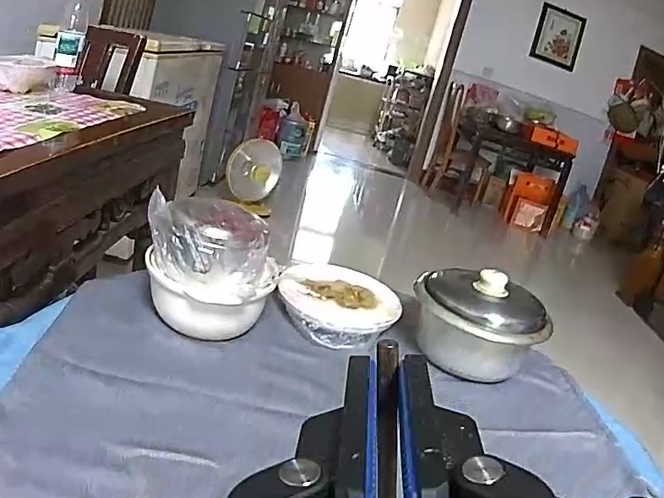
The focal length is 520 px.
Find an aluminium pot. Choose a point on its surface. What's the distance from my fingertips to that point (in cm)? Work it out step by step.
Where the fingertips would meet: pixel (377, 372), depth ≈ 13.1 cm
Aluminium pot: pixel (480, 326), depth ≈ 69.2 cm
Forward = object depth - fingertip depth = 69.2 - 13.1 = 56.1 cm
Right of the fingertips ≈ 14.0 cm
Down from the fingertips ≈ 8.6 cm
Straight-line distance = sqrt(forward^2 + right^2 + down^2) = sqrt(56.1^2 + 14.0^2 + 8.6^2) = 58.5 cm
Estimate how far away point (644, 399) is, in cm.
201.9
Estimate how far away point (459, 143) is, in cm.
467.5
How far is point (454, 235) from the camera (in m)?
3.567
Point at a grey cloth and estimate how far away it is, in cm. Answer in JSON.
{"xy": [114, 409], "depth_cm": 46.8}
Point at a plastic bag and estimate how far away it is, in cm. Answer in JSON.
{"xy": [208, 246], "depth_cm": 59.9}
